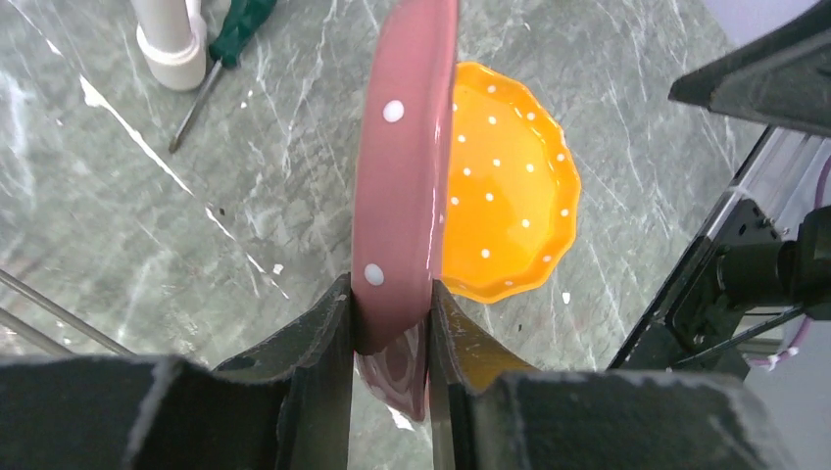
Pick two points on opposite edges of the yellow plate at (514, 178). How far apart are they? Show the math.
Real span ≈ 18.3 cm
Edges: (506, 296), (521, 83)
Span in the image = sqrt((521 - 506)^2 + (296 - 83)^2) = 214 px
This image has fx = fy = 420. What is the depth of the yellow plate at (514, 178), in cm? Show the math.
Depth = focal length * real span / span in the image = 420 * 18.3 / 214 = 35.9 cm
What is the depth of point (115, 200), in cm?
26.7
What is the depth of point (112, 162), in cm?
27.0
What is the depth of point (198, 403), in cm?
3.9
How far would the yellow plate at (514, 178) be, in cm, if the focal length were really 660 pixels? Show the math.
Depth = focal length * real span / span in the image = 660 * 18.3 / 214 = 56.4 cm
